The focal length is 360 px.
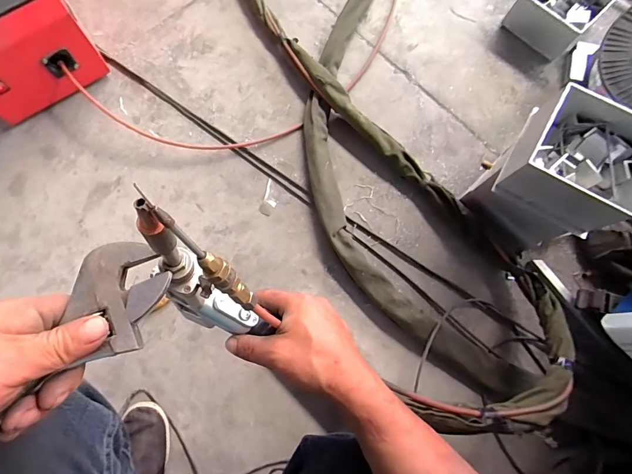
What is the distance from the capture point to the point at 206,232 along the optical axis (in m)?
0.73

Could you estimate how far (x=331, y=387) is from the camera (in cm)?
30.7

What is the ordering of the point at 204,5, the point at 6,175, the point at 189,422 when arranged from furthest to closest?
the point at 204,5 → the point at 6,175 → the point at 189,422

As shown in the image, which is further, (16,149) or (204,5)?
(204,5)

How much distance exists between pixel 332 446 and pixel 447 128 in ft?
2.30

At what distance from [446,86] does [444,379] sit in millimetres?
623

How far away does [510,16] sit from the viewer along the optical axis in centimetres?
88.1

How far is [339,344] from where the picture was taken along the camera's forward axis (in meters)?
0.32

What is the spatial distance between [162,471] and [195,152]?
613 mm

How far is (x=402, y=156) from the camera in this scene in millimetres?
757

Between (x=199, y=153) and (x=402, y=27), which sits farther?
(x=402, y=27)

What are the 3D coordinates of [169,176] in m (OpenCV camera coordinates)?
(-0.317, -0.130, 0.753)

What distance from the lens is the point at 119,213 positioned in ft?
2.40

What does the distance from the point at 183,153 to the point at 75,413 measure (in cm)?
56.6

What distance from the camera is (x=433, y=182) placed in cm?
74.5

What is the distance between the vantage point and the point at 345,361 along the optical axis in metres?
0.32

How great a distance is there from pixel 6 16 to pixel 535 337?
1129 millimetres

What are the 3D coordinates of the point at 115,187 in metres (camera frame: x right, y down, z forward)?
(-0.435, -0.107, 0.745)

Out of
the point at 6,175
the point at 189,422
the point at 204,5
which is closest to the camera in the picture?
the point at 189,422

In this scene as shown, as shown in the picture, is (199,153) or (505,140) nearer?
(199,153)

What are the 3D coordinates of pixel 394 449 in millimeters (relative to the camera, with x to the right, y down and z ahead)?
(59, 165, 288)

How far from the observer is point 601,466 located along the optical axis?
64.8 cm

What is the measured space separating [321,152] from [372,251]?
9.16 inches
